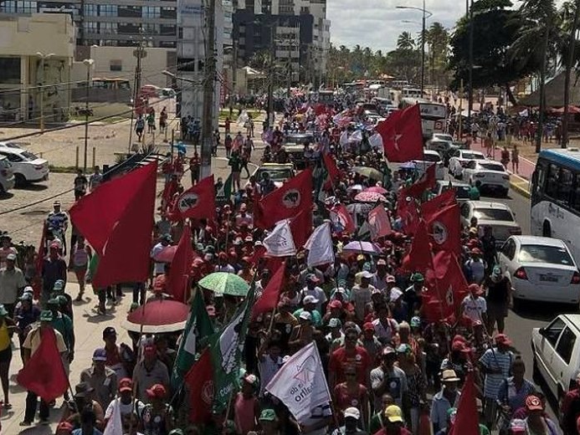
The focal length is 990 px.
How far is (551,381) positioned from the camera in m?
12.1

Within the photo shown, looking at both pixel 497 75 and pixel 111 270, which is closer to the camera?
pixel 111 270

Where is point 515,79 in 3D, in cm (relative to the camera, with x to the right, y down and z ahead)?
(1768, -1084, 7694)

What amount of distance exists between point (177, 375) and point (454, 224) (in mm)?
5984

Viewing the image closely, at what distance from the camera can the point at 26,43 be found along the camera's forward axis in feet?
183

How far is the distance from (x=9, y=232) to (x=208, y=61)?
6.40 metres

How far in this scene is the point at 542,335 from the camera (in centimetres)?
1273

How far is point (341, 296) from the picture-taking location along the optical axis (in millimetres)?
12933

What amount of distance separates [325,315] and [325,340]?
4.66 feet

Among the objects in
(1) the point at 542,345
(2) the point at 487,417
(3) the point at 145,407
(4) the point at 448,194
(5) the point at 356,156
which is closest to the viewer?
(3) the point at 145,407

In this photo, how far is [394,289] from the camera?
1331cm

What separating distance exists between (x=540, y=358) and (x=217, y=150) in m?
35.6

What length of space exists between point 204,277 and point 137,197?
3059 millimetres

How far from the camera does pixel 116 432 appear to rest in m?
7.80

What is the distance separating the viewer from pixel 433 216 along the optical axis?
47.9 ft

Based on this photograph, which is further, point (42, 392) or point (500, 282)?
point (500, 282)

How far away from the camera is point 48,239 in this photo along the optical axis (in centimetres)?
1706

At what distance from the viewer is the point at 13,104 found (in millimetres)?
57148

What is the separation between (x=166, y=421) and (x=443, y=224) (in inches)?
261

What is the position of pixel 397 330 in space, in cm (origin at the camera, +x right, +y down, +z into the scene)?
(120, 126, 1094)

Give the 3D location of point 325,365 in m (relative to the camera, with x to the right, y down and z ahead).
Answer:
(0.38, 1.58, 10.44)

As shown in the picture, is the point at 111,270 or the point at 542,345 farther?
the point at 542,345

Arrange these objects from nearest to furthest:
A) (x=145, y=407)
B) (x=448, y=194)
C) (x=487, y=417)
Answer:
(x=145, y=407)
(x=487, y=417)
(x=448, y=194)
